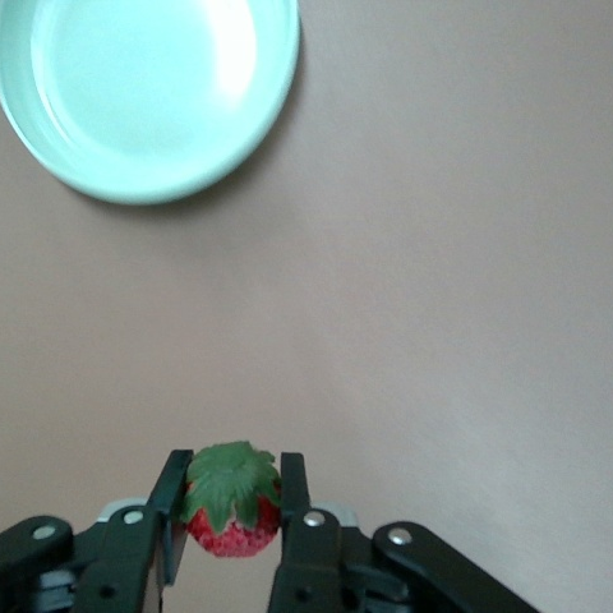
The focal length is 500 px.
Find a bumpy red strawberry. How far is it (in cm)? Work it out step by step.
Pixel: (230, 514)
Edge pixels: (230, 443), (230, 556)
Span in the image = 556 - 443 = 113 px
Real span ~ 3.1 cm
Distance = focal length * real span / span in the image = 500 * 3.1 / 113 = 13.7 cm
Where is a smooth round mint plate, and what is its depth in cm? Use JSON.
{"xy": [139, 98], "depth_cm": 32.1}
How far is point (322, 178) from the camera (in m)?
0.312
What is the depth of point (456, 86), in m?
0.296
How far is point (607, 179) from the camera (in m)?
0.288
